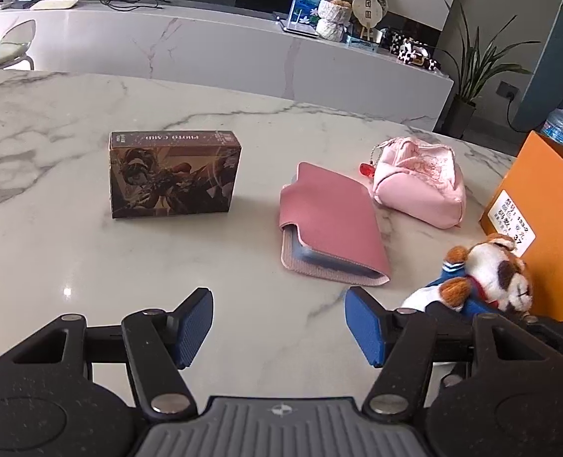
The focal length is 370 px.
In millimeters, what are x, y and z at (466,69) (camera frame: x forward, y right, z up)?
(1572, 930, 783)

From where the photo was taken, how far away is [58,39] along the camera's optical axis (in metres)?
1.162

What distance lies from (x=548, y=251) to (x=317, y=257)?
20.6 cm

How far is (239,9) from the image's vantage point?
1.461m

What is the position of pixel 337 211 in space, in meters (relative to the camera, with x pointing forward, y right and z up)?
(0.280, 0.042, 0.012)

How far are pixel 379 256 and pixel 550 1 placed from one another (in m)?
2.363

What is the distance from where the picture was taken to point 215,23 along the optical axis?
49.34 inches

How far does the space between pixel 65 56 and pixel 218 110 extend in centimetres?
128.0

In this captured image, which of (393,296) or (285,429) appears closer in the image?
(285,429)

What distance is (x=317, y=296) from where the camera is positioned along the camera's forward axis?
240 mm

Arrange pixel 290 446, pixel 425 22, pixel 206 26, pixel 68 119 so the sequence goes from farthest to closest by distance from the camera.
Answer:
pixel 425 22 > pixel 206 26 > pixel 68 119 > pixel 290 446

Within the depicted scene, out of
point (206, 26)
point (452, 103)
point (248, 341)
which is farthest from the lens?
point (452, 103)

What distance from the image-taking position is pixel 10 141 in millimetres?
279

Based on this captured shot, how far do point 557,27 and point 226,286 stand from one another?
99.40 inches

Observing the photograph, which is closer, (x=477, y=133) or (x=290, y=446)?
(x=290, y=446)

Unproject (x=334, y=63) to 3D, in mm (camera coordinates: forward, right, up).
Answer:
(1422, 221, 677)

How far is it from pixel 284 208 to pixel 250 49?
1.279m

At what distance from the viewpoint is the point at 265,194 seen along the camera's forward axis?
1.021 ft

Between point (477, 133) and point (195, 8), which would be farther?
point (477, 133)

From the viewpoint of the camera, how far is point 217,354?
192 millimetres

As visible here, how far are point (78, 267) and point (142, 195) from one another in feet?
0.216

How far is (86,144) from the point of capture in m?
0.304

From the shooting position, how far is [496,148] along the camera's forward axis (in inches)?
73.96
